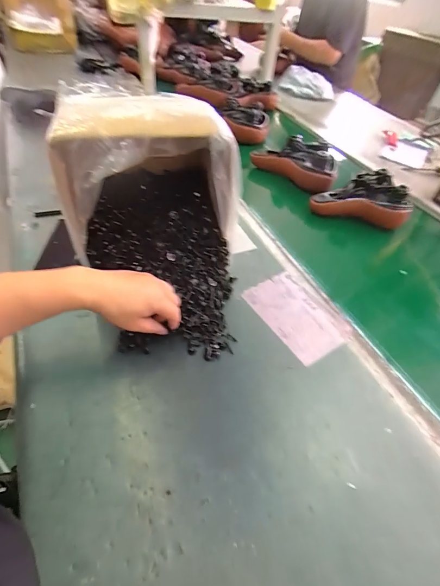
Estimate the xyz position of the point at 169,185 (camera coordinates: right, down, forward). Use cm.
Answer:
(-9.9, -21.1, 59.9)

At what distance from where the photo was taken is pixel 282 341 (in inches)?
20.15

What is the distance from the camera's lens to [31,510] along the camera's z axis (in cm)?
34.2

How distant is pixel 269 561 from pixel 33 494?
27.4cm

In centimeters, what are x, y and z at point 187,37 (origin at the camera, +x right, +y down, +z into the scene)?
(-18.4, -143.0, 170.0)

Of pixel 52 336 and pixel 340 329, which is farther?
pixel 340 329

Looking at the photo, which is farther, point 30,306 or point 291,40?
point 291,40

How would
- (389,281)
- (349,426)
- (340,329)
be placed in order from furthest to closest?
(389,281) → (340,329) → (349,426)

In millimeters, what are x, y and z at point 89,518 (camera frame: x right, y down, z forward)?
(-144, 248, 335)

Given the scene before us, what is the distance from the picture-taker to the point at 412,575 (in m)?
0.321

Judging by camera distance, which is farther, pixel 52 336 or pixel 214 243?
pixel 214 243

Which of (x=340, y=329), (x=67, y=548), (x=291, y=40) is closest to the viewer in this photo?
(x=67, y=548)

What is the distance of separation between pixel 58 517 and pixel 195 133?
50.4 centimetres

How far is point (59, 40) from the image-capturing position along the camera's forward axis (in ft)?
5.305

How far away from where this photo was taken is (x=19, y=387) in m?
0.433

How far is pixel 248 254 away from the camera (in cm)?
65.7

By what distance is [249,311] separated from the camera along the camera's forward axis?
21.87 inches

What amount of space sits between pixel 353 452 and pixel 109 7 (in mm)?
1498

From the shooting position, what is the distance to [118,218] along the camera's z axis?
0.552m

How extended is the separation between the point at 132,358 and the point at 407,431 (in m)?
0.412

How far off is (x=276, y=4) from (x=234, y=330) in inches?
56.05

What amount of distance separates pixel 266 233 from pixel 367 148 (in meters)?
1.208

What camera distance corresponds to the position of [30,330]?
48.6 cm
